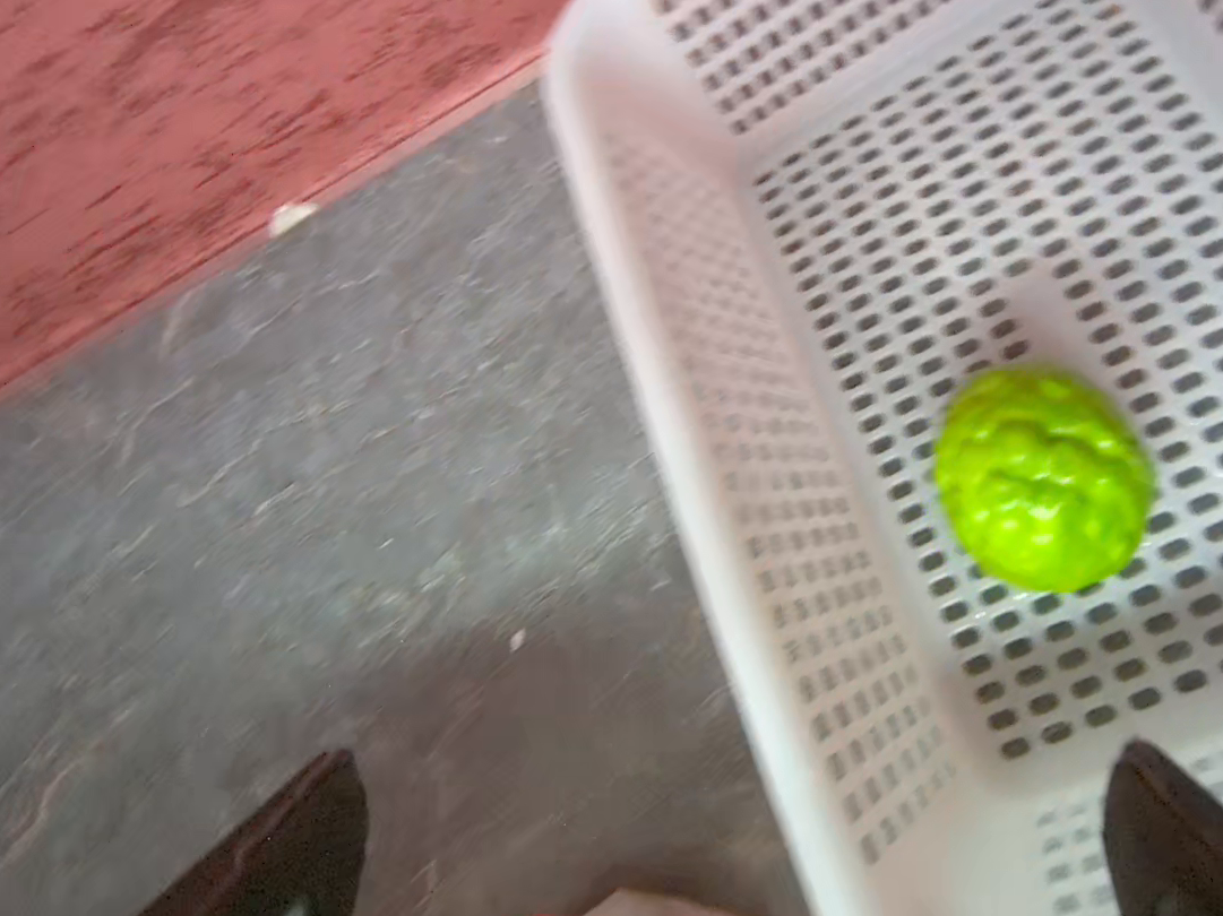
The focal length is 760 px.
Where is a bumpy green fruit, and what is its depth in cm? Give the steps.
Position in the image: (1042, 472)
Edges: (1044, 368), (1044, 590)
Span in pixels = 590 - 368 = 222 px
Actual span ≈ 6.5 cm
Distance = focal length · actual span / span in pixels = 760 · 6.5 / 222 = 22.3 cm
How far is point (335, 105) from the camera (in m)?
0.457
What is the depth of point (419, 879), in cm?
35.8
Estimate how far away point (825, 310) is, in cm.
33.6
